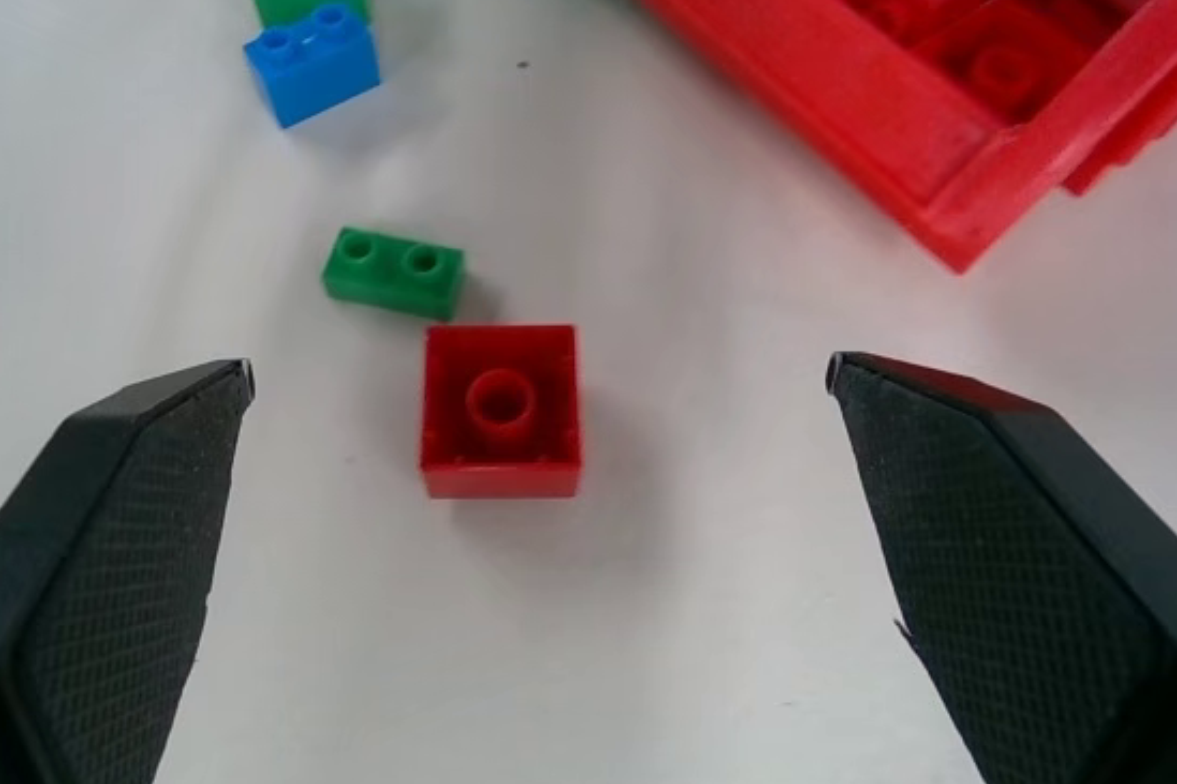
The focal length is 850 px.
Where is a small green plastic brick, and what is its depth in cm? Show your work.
Location: (376, 268)
Opposite edges: (329, 260), (460, 287)
Size in the image = sqrt((460 - 329)^2 + (287 - 260)^2) = 134 px
Actual size ≈ 3.3 cm
Distance from the camera = focal length * actual size / size in the image = 850 * 3.3 / 134 = 20.9 cm
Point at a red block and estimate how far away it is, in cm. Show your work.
Location: (500, 412)
Opposite edges: (500, 326), (500, 498)
Size in the image = 498 - 326 = 172 px
Actual size ≈ 3.6 cm
Distance from the camera = focal length * actual size / size in the image = 850 * 3.6 / 172 = 17.8 cm
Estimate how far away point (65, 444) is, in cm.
7.1
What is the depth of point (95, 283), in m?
0.219
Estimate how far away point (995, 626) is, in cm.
7.2
